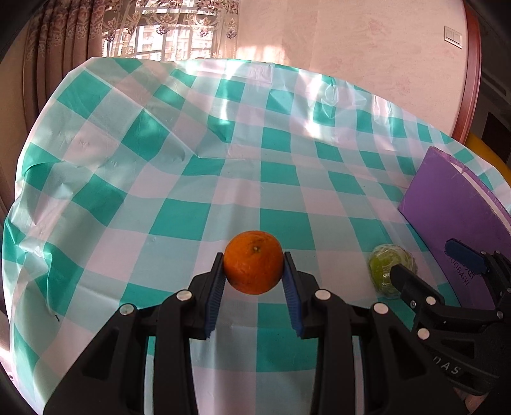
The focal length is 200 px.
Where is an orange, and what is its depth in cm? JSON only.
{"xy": [252, 257], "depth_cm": 10.0}
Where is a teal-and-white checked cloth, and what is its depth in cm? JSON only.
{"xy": [146, 163], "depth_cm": 23.4}
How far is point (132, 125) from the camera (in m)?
0.198
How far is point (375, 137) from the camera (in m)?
0.400
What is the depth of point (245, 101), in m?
0.376
